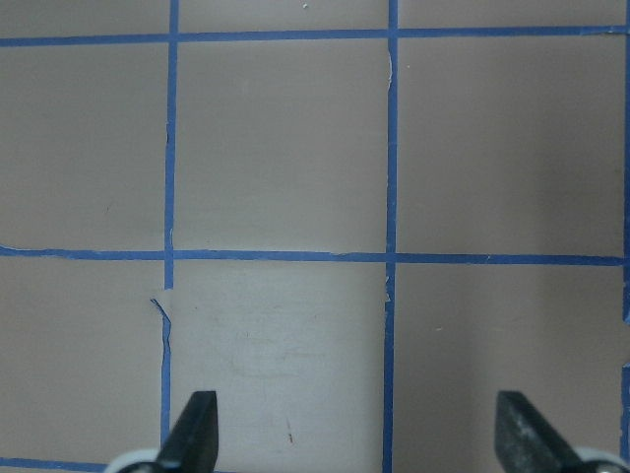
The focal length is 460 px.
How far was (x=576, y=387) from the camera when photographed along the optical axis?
46.8 centimetres

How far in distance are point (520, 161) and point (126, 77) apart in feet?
1.43

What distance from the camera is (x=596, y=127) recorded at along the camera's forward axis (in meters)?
0.47

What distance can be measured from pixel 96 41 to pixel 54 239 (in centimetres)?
22.6

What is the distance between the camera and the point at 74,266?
508 millimetres

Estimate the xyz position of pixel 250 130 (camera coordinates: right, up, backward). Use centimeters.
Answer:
(-7.3, 11.7, -49.5)

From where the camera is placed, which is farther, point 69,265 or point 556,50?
point 69,265

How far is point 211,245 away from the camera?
497 millimetres

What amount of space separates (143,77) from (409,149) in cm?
30.2

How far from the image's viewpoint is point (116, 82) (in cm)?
50.6

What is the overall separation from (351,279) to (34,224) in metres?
0.36

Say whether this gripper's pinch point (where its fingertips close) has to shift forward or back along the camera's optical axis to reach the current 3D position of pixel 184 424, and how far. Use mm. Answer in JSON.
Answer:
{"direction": "back", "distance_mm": 37}

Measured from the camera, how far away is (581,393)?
1.536 ft

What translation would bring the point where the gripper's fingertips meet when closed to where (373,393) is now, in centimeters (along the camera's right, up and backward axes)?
(4.7, -10.7, -32.3)

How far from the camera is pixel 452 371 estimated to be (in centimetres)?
47.8

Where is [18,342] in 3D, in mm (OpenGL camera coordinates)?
(-336, -117, -511)

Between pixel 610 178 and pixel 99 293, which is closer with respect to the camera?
pixel 610 178

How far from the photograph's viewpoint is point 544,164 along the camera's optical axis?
47.3 centimetres

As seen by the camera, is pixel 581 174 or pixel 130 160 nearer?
pixel 581 174

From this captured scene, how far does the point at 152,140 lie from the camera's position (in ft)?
1.65

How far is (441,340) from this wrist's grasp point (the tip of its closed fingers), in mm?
343

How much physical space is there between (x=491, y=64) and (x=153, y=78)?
36.4cm

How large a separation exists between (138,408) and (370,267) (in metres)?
0.30

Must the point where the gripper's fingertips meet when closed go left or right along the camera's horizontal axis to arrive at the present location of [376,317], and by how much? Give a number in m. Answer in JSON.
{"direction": "right", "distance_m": 0.050}

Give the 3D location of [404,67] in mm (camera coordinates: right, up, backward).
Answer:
(92, 181, -484)
